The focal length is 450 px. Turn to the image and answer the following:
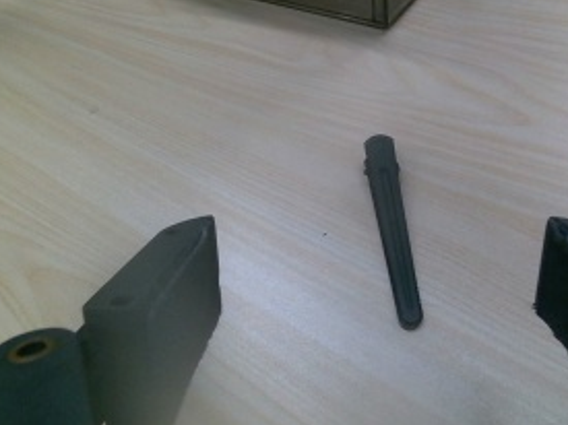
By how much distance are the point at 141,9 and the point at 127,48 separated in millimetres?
44

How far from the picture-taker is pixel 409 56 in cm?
22.9

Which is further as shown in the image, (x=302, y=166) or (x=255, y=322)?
(x=302, y=166)

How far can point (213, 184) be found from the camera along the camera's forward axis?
0.670 ft

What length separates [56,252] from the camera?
0.200 meters

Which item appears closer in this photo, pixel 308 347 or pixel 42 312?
pixel 308 347

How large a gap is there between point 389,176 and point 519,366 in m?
0.083

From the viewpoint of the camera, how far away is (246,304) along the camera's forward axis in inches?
6.52

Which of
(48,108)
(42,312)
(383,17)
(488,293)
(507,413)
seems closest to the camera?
(507,413)

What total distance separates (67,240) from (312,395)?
12.7 centimetres

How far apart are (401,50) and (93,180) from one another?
0.167 metres

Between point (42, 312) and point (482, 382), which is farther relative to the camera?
point (42, 312)

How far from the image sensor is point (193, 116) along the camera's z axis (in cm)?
23.6

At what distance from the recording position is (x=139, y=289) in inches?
2.83

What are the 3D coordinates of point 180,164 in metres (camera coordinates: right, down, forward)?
(-0.047, -0.023, 0.216)

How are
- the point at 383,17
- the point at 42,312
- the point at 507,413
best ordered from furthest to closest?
the point at 383,17
the point at 42,312
the point at 507,413

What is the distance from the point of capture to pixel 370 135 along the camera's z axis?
202 millimetres

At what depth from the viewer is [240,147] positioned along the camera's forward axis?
21.5 centimetres

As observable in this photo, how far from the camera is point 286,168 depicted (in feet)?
0.660

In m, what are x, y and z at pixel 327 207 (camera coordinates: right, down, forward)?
(0.018, -0.002, 0.183)

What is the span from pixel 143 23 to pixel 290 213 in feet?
0.629

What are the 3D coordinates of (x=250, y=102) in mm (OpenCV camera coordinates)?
(-16, -56, 233)

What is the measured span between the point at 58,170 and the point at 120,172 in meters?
0.034
